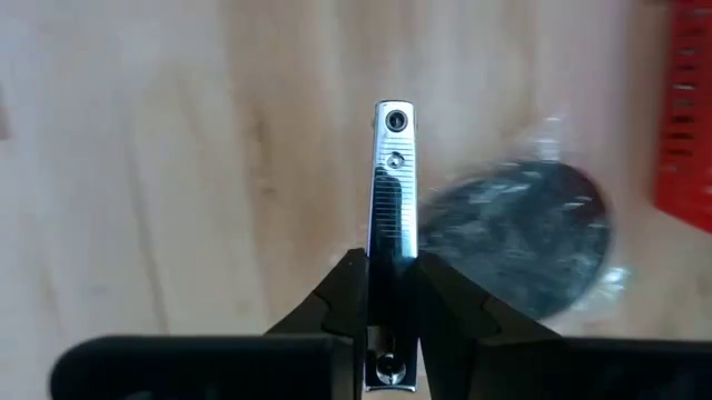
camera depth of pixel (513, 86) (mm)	160
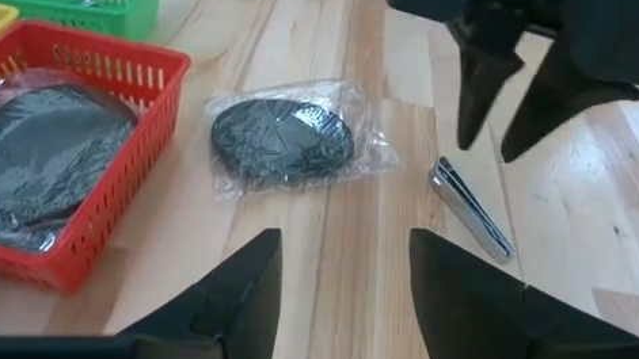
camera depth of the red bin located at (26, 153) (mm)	230
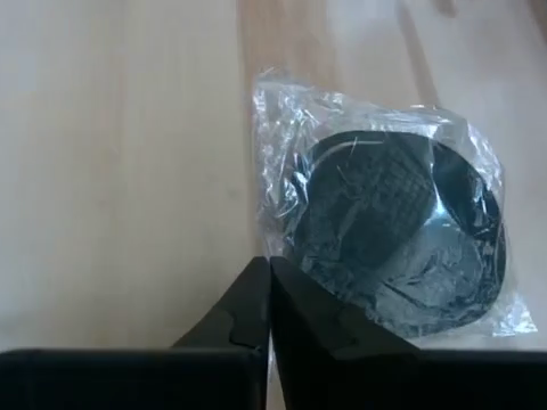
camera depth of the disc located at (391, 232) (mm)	139
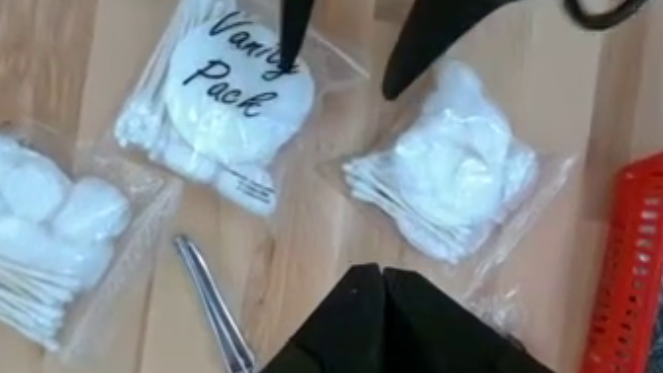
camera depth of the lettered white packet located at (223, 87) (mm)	280
